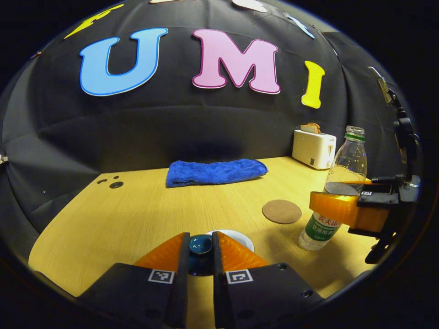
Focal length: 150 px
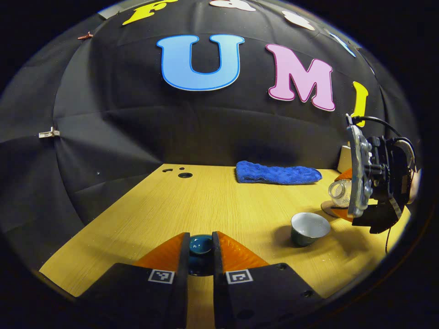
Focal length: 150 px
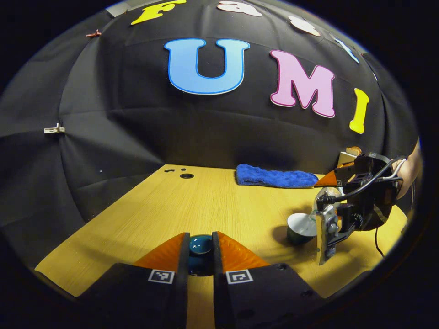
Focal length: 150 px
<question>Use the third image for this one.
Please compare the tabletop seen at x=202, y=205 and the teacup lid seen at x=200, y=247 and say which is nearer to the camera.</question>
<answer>The teacup lid.</answer>
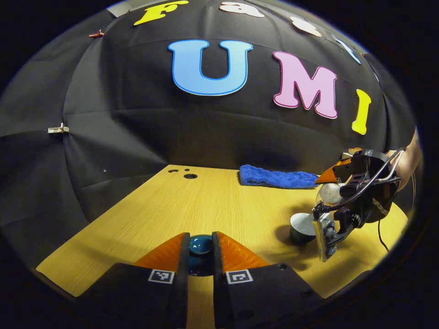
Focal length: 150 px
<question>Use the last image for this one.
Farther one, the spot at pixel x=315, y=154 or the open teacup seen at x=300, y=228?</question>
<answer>The spot at pixel x=315, y=154.</answer>
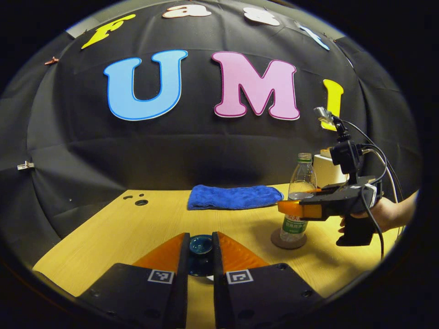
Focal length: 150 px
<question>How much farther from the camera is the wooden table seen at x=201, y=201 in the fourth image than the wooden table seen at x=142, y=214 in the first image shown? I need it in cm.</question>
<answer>9 centimetres.</answer>
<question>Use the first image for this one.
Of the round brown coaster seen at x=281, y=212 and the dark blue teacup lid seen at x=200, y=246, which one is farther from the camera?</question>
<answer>The round brown coaster.</answer>
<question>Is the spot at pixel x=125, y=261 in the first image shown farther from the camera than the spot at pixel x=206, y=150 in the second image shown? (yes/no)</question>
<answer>No.</answer>
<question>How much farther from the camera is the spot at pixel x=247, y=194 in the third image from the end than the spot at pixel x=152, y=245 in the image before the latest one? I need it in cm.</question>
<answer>26 centimetres.</answer>
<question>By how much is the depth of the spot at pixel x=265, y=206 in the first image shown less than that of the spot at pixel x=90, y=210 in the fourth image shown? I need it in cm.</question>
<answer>11 centimetres.</answer>
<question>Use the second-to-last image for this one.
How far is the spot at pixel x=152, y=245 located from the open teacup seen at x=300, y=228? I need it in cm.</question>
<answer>Around 27 centimetres.</answer>
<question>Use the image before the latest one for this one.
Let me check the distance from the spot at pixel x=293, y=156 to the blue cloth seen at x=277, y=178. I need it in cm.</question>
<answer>Around 16 centimetres.</answer>
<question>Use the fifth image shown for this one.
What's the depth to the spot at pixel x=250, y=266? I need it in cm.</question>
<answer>Around 7 centimetres.</answer>
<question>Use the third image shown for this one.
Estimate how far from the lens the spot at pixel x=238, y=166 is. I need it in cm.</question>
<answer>Around 66 centimetres.</answer>
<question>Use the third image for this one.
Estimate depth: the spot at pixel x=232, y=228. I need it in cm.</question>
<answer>Around 27 centimetres.</answer>
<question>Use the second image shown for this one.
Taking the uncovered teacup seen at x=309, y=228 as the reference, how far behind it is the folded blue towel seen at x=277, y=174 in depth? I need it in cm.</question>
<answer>Around 35 centimetres.</answer>
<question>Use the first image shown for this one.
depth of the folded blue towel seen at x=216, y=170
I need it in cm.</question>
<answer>Around 52 centimetres.</answer>
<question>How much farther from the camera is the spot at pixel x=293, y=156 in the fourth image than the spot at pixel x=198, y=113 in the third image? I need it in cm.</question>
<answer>8 centimetres.</answer>
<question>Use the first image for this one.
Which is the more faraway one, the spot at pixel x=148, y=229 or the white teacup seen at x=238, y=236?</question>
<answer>The spot at pixel x=148, y=229.</answer>
